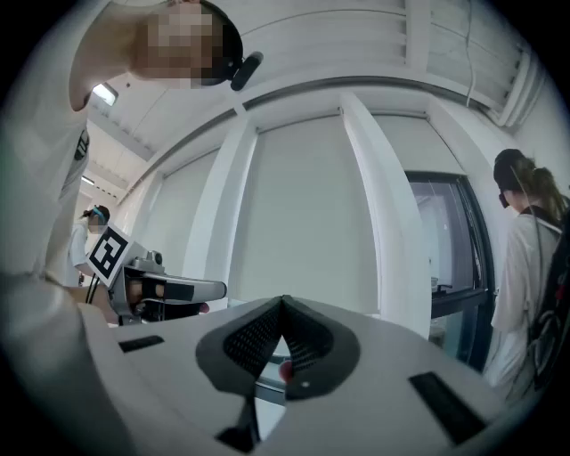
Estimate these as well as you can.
Q: How far into the scene is the spot at x=237, y=288, counting from the camera? Report lengths in cm.
A: 67.9cm
Q: Which one is more distant from the lens: the spot at x=200, y=178 or the spot at x=334, y=199?
A: the spot at x=200, y=178
Q: Is the spot at x=382, y=276 more distant from the camera than 22cm? Write 1 for yes and 0 for no.
A: 1
Q: How far off is the spot at x=180, y=132 from whoever took this picture? Report lengths in cm.
A: 113.0cm
Q: How far away does the spot at x=183, y=134 sit from the point where this was shot? Report lengths in cm.
A: 116.1cm
Q: Is the spot at x=206, y=243 less than 100cm away from where the picture was taken? Write 1 for yes and 0 for no.
A: 1
Q: How far apart are the spot at x=334, y=199 and the spot at x=237, y=288 in real space, point to point? Report lengths in cm.
A: 70.8cm
